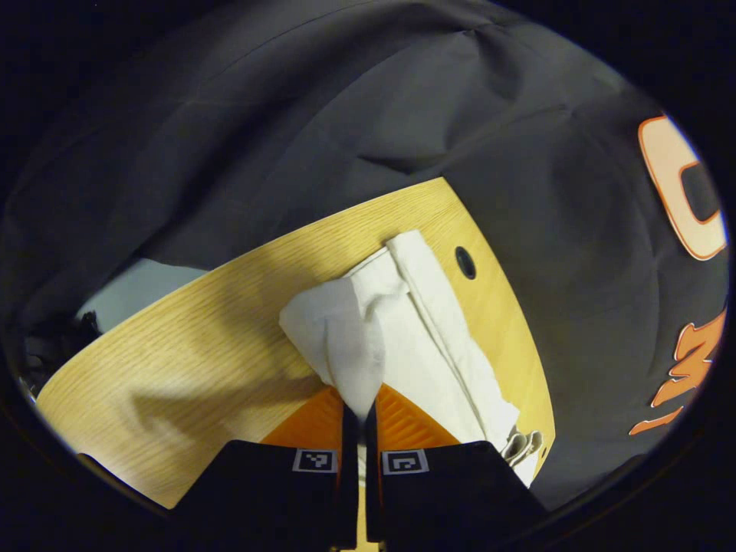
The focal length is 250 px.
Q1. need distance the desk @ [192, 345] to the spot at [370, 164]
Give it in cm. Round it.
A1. Around 36 cm, point to point.

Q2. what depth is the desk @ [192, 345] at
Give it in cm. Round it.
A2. Somewhere near 12 cm.

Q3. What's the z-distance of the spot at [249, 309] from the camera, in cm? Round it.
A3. 15 cm.

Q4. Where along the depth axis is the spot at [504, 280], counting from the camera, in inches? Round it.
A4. The depth is 18 in.

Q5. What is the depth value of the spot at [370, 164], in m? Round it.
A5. 0.35 m, roughly.

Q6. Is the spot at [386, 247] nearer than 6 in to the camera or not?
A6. nope

